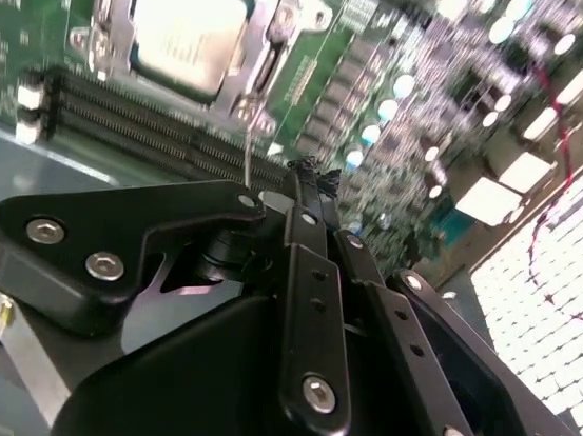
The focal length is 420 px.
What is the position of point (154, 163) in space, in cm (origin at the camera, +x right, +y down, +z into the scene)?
(-7.4, -2.9, 22.2)

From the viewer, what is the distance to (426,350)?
85 mm

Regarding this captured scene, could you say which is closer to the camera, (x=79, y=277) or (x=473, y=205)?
(x=79, y=277)

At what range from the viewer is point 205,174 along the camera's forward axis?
22.4 centimetres

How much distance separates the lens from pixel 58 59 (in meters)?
0.192

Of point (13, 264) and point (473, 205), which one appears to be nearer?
point (13, 264)

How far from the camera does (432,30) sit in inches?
6.14

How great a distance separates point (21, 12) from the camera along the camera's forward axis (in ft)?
0.591

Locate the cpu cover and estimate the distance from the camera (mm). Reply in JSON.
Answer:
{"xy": [263, 63], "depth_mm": 181}

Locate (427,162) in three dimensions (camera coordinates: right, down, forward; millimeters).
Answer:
(67, -27, 210)

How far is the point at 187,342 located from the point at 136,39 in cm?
15.4

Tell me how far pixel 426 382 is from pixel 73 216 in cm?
7.1

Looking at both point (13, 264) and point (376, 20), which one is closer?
point (13, 264)

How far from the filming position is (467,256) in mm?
210

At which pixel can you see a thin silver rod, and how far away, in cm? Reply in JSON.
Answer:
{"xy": [249, 145], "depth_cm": 21.2}

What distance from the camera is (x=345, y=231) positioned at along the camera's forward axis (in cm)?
13.0

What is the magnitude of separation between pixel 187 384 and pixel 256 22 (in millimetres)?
150

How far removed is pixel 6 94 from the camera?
205 mm

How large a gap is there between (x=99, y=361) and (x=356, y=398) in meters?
0.044
